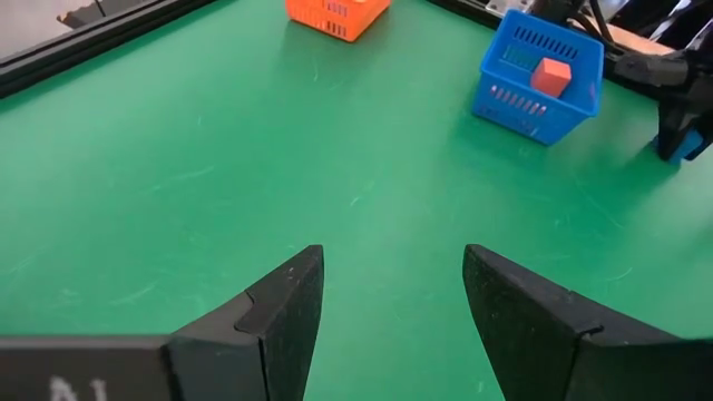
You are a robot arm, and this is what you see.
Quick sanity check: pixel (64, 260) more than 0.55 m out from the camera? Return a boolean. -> false
